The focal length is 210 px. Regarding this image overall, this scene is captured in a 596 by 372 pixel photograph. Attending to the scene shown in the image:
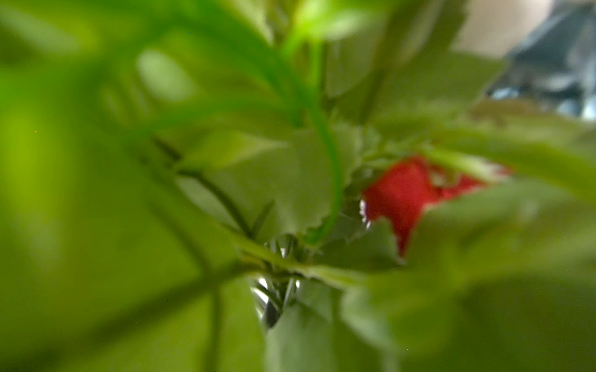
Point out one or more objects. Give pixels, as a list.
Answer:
- red daisy [399,196]

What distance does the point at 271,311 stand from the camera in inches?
5.04

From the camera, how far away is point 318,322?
9.0cm
